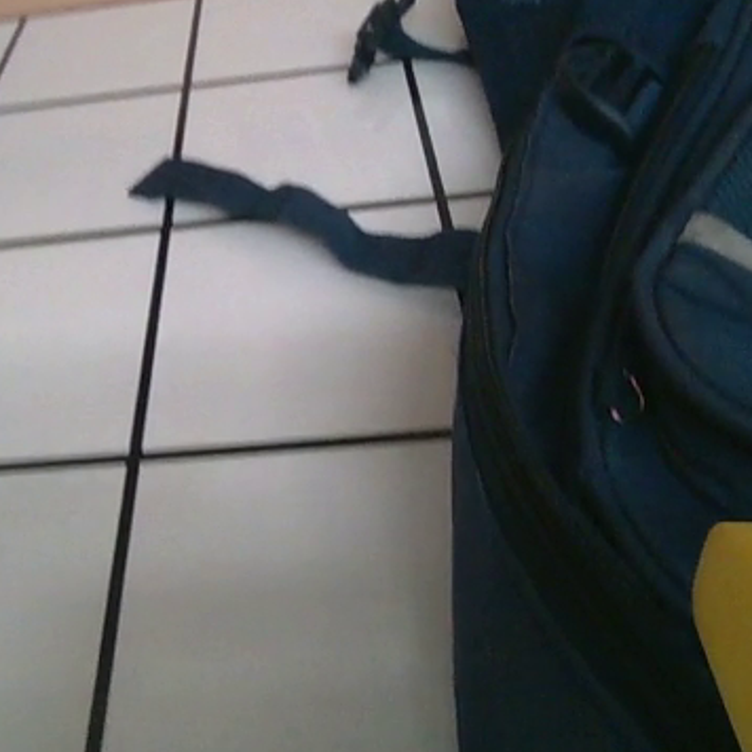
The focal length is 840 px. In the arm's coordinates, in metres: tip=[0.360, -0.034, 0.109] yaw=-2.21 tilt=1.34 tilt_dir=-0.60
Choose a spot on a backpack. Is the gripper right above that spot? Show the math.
Backpack: pixel (734, 279)
Spot straight below the gripper: below the image
Gap right in the image ≈ 0.090 m
Gap up in the image ≈ 0.078 m
Image right, in the arm's axes = (cos(yaw), sin(yaw)) = (cos(-2.21), sin(-2.21)) = (-0.597, -0.803)
Image up, in the arm's axes = (-sin(yaw), cos(yaw)) = (0.803, -0.597)
Move = gap right · image right + gap up · image up = 0.090 · (-0.597, -0.803) + 0.078 · (0.803, -0.597) = (0.009, -0.119) m
New position = tip + move = (0.360, -0.034) + (0.009, -0.119) = (0.369, -0.153) m
Length of the move = √(0.009² + (-0.119)²) = 0.119 m
Lined up (within 0.02 m)? 0.119 ≥ 0.02, so no
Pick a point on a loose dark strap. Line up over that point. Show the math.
Loose dark strap: pixel (290, 212)
Spot straight below the gripper: below the image
Gap right in the image ≈ -0.005 m
Gap up in the image ≈ 0.188 m
Image right, in the arm's axes = (cos(yaw), sin(yaw)) = (cos(-2.21), sin(-2.21)) = (-0.597, -0.803)
Image up, in the arm's axes = (-sin(yaw), cos(yaw)) = (0.803, -0.597)
Move = gap right · image right + gap up · image up = -0.005 · (-0.597, -0.803) + 0.188 · (0.803, -0.597) = (0.154, -0.108) m
New position = tip + move = (0.360, -0.034) + (0.154, -0.108) = (0.514, -0.142) m
Length of the move = √(0.154² + (-0.108)²) = 0.188 m
Lined up already (within 0.02 m)? 0.188 ≥ 0.02, so no
